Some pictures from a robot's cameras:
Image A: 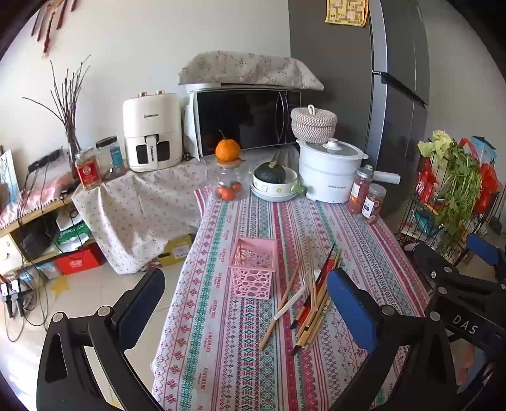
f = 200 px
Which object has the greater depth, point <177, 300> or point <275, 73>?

Point <275, 73>

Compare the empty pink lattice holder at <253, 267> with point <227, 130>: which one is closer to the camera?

The empty pink lattice holder at <253, 267>

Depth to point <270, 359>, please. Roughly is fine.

25 centimeters

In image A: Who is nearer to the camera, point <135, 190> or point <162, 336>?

Point <162, 336>

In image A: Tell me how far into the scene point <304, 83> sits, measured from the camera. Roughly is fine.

66 centimeters

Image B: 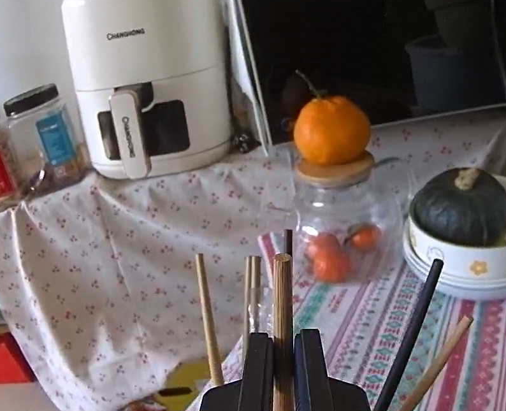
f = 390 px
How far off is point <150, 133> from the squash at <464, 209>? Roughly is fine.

43 centimeters

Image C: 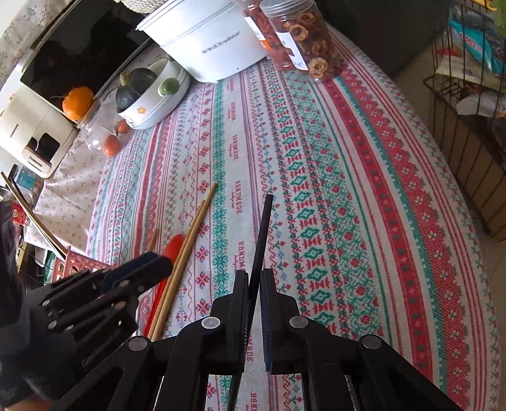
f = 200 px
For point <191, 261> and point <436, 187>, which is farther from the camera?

Point <191, 261>

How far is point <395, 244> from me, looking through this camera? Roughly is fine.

15 centimeters

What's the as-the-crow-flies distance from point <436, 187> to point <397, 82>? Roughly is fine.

59 centimeters

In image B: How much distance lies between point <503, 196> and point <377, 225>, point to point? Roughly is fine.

17 centimeters

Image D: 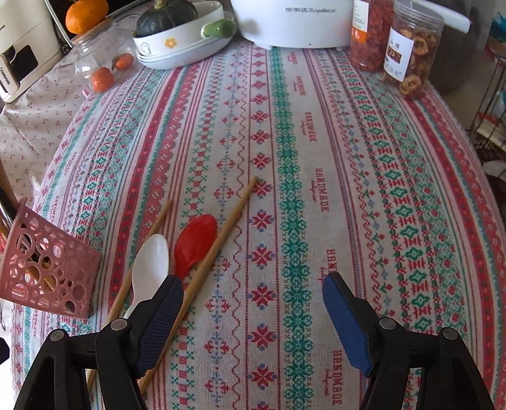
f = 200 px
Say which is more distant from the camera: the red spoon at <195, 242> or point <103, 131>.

Point <103, 131>

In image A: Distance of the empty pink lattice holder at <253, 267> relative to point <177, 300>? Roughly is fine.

18 centimeters

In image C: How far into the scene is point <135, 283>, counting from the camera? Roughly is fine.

15 centimeters

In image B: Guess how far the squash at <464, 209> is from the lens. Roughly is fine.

43 centimeters

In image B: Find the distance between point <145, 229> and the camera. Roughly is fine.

70 centimeters

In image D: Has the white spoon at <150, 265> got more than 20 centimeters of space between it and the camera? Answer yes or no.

No

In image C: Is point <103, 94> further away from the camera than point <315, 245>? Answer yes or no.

Yes

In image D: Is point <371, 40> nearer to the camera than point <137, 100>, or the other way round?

Point <371, 40>

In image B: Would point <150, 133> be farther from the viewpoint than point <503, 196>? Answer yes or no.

Yes

